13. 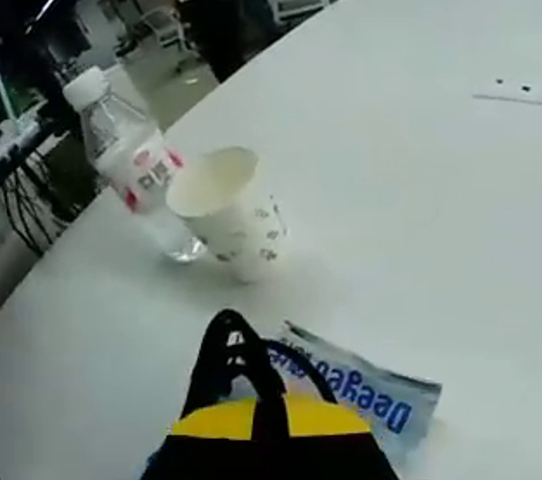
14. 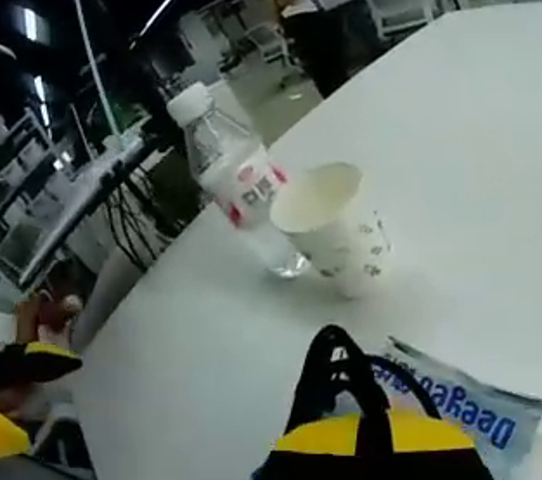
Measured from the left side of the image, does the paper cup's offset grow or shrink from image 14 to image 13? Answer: shrink
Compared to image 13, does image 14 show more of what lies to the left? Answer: yes
